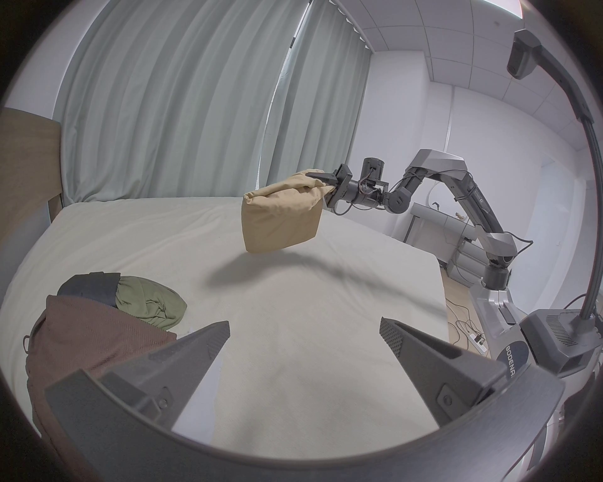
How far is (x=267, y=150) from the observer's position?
1272 millimetres

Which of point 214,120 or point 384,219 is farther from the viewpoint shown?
point 384,219

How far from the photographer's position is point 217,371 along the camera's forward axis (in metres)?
0.171

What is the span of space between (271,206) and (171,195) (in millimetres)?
1081

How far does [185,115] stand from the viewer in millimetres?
715

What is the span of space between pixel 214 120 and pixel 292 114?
0.698 m

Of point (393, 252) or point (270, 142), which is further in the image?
point (270, 142)

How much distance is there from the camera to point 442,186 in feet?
6.084

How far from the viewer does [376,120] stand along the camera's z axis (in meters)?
1.789

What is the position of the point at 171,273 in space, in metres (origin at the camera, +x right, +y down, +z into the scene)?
(-0.304, 0.076, 0.316)

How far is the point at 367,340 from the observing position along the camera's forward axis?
0.285 metres

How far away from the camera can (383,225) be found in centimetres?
218.7

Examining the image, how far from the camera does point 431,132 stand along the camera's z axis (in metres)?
1.779

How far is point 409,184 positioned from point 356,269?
0.322 meters

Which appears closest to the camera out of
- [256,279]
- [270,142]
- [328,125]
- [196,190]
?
[256,279]

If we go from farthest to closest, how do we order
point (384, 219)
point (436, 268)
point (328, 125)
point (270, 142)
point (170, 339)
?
point (384, 219)
point (328, 125)
point (270, 142)
point (436, 268)
point (170, 339)

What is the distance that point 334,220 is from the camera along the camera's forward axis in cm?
117.2

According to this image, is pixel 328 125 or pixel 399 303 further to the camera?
pixel 328 125

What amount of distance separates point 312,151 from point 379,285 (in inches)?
63.33

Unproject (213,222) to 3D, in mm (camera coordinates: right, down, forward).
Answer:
(-374, -79, 641)

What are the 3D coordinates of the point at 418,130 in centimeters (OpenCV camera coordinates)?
(168.2, -158.5, 172.9)

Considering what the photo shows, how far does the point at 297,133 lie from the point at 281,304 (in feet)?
5.110

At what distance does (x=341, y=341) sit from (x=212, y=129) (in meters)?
1.322
